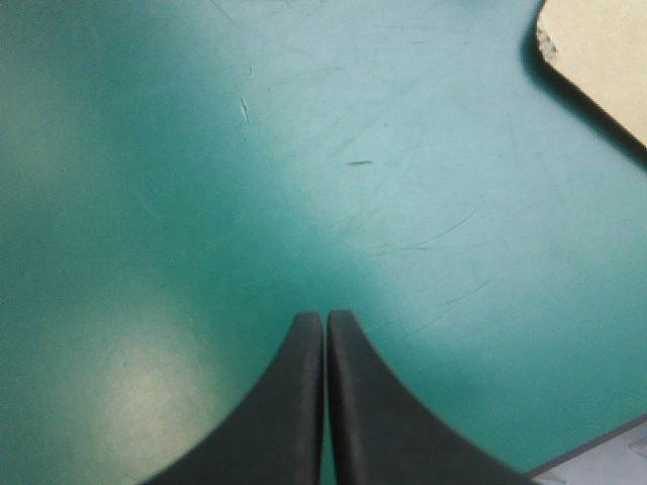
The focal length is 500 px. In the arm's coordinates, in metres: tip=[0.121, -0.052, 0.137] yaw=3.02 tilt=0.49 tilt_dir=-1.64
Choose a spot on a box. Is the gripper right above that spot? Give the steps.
Box: pixel (596, 52)
Going straight down, the gripper lands at: (330, 322)
Gap right in the picture ≈ 0.105 m
Gap up in the picture ≈ 0.099 m
Picture right, in the arm's axes = (cos(yaw), sin(yaw)) = (cos(3.02), sin(3.02)) = (-0.993, 0.121)
Picture up, in the arm's axes = (-sin(yaw), cos(yaw)) = (-0.121, -0.993)
Move = gap right · picture right + gap up · picture up = 0.105 · (-0.993, 0.121) + 0.099 · (-0.121, -0.993) = (-0.116, -0.086) m
Goal = tip + move = (0.121, -0.052) + (-0.116, -0.086) = (0.005, -0.138) m
Distance to move = √((-0.116)² + (-0.086)²) = 0.144 m
Lined up (within 0.02 m)? 0.144 ≥ 0.02, so no
